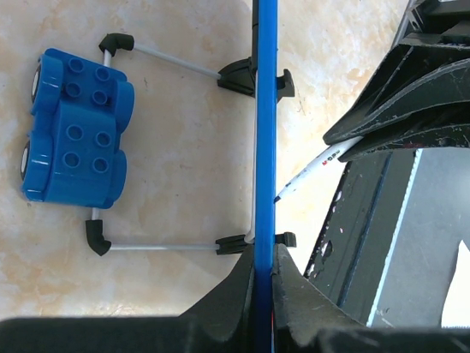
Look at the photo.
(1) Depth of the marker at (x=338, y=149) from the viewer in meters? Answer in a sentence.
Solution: The marker at (x=338, y=149) lies at roughly 0.255 metres from the camera.
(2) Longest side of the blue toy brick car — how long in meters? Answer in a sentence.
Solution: The physical length of the blue toy brick car comes to roughly 0.092 metres.
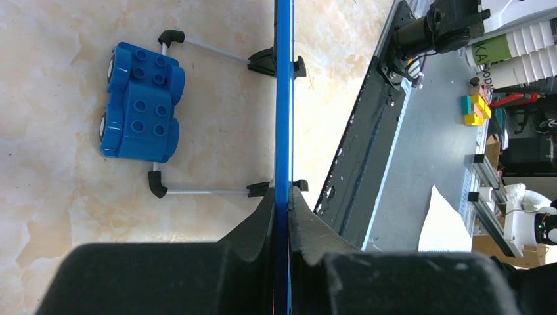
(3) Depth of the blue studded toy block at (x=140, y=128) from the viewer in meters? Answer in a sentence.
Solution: The blue studded toy block at (x=140, y=128) lies at roughly 0.217 metres from the camera.
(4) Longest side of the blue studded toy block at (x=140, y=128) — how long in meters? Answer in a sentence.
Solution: The physical length of the blue studded toy block at (x=140, y=128) comes to roughly 0.092 metres.
